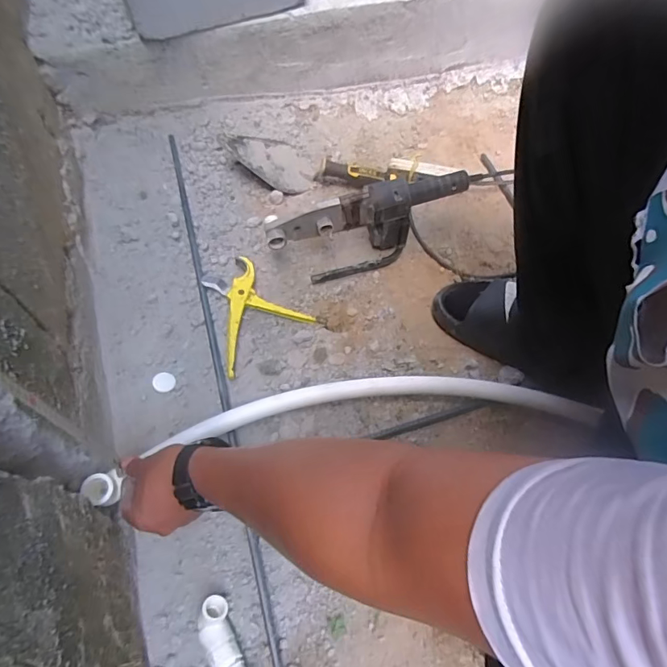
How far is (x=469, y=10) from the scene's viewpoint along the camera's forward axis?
876 millimetres

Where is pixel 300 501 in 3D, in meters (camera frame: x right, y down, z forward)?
(-0.021, 0.104, 0.280)

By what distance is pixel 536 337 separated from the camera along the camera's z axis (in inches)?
23.78

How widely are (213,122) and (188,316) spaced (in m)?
0.429

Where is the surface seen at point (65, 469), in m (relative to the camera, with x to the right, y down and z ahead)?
(-0.282, 0.143, 0.476)

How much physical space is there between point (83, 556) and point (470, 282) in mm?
630

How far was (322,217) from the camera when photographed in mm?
679

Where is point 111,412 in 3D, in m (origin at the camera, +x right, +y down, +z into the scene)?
(-0.306, 0.108, 0.622)

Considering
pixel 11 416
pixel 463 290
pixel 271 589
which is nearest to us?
pixel 11 416

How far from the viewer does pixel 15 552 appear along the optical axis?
1.081ft

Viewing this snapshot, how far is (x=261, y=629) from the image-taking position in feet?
1.674

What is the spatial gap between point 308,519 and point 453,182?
22.87 inches

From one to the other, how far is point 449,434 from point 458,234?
1.208 ft

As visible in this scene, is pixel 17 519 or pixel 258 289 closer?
pixel 17 519

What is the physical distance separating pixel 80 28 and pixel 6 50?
16.2cm

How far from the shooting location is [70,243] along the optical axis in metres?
0.661

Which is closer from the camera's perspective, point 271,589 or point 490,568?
point 490,568

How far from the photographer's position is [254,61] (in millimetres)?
832

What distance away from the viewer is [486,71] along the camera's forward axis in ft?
3.258

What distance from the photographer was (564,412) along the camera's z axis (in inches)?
23.80

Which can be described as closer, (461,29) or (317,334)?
(317,334)

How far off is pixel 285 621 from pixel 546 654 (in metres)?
0.444

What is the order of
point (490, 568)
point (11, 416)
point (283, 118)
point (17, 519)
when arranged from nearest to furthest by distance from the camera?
point (490, 568) → point (17, 519) → point (11, 416) → point (283, 118)
